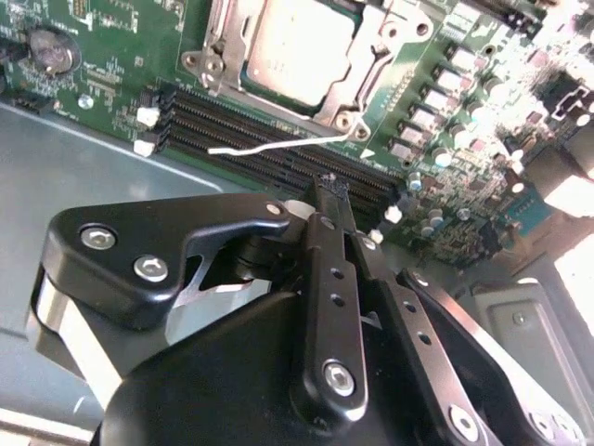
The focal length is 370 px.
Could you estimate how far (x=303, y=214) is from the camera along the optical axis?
0.13 metres

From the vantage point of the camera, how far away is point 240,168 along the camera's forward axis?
21.9cm

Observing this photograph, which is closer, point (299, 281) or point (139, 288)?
point (139, 288)

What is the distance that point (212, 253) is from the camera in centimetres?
9.8

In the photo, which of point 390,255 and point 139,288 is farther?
point 390,255

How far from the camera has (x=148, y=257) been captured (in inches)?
2.92

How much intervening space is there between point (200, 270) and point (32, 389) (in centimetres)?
8.0

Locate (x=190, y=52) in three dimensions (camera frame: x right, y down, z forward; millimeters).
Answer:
(-51, -82, 177)

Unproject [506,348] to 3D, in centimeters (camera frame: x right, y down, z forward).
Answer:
(10.0, 6.1, 17.3)

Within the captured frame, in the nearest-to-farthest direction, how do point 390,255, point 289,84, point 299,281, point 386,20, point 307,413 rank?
point 307,413, point 299,281, point 386,20, point 289,84, point 390,255

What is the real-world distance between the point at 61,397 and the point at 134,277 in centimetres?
8.8

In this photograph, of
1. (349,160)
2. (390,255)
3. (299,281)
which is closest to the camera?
(299,281)

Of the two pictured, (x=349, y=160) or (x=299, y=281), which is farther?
(x=349, y=160)

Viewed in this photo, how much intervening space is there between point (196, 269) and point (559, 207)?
177 millimetres

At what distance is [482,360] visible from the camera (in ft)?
0.30

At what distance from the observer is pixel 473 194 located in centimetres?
21.4

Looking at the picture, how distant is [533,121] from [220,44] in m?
0.16

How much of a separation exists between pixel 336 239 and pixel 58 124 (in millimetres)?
187

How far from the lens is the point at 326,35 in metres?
0.16

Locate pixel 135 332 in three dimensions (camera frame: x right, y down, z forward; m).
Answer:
(-0.031, 0.021, 0.070)

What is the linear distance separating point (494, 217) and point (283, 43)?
0.527 feet

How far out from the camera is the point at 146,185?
0.20 metres

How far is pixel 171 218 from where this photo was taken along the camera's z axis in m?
0.09
